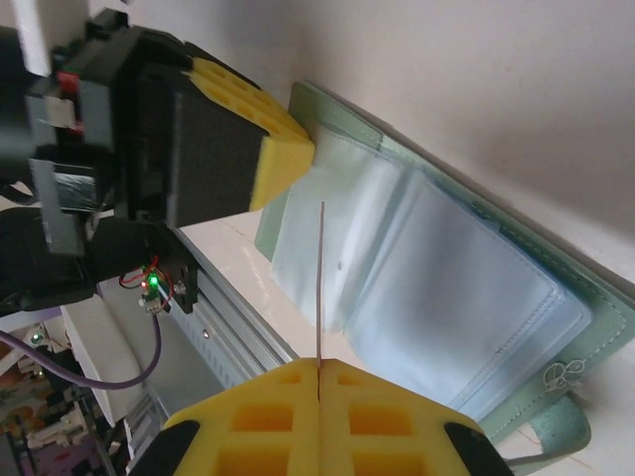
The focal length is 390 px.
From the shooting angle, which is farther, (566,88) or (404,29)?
(404,29)

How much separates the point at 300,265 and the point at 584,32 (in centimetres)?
15.3

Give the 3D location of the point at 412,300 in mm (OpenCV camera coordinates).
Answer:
(41, 27, 165)

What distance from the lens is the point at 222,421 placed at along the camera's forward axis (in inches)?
2.51

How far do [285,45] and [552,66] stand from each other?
0.121 m

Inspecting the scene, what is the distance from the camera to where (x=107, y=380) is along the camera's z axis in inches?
25.26

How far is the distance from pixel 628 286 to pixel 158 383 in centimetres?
65.4

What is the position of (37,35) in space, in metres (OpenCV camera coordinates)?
(-0.088, -0.064, 0.122)

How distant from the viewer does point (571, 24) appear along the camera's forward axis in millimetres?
101

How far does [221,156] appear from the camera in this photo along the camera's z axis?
14.9 cm

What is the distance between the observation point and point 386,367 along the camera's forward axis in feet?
0.607

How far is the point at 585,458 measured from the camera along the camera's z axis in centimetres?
13.0

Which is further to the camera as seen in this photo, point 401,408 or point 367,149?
point 367,149

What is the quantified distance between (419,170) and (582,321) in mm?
71

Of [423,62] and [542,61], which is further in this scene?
[423,62]

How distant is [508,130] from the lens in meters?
0.121

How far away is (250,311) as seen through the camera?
0.299 m

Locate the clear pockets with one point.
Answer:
(445, 289)
